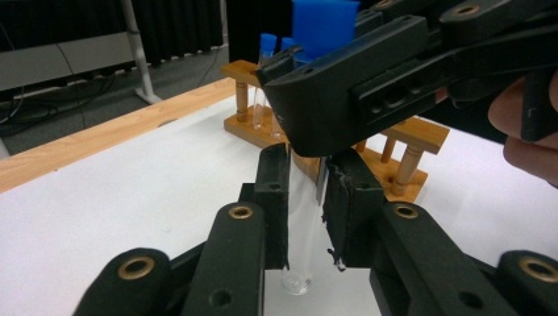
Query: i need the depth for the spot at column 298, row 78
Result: Around 7.1 centimetres.
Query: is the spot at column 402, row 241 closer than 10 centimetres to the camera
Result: Yes.
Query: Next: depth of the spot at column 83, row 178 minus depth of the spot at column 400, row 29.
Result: Around 22.6 centimetres.
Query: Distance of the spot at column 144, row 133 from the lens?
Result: Around 39.9 centimetres.
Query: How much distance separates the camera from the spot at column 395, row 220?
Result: Around 6.8 centimetres.
